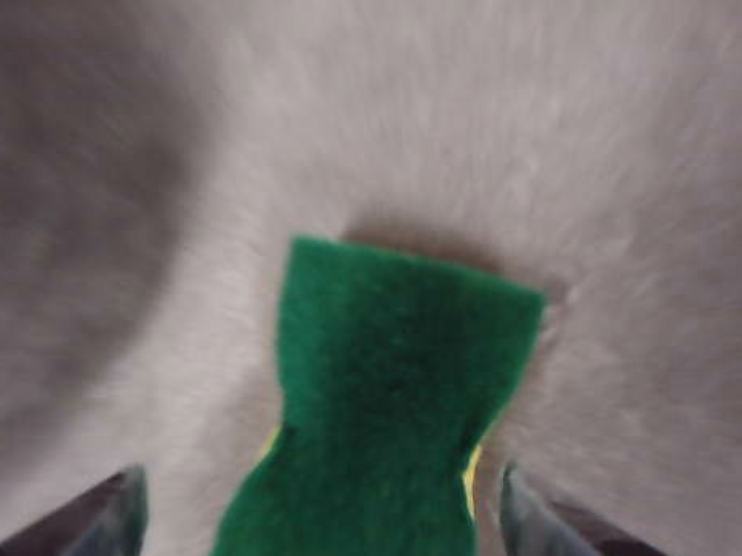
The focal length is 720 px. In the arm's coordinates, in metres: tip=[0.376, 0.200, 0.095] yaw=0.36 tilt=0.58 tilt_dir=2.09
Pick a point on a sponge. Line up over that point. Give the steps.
Sponge: pixel (346, 547)
Spot straight below the gripper: (343, 484)
Error right in the picture ≈ 0.001 m
Error up in the picture ≈ -0.015 m
Picture right, in the arm's axes = (cos(yaw), sin(yaw)) = (cos(0.36), sin(0.36)) = (0.936, 0.352)
Picture up, in the arm's axes = (-sin(yaw), cos(yaw)) = (-0.352, 0.936)
Move = error right × picture right + error up × picture up = 0.001 × (0.936, 0.352) + (-0.015) × (-0.352, 0.936) = (0.006, -0.014) m
Target = tip + move = (0.376, 0.200) + (0.006, -0.014) = (0.382, 0.186) m
Length of the move = √(0.006² + (-0.014)²) = 0.015 m
Already lined up (within 0.02 m)? 0.015 < 0.02, so yes
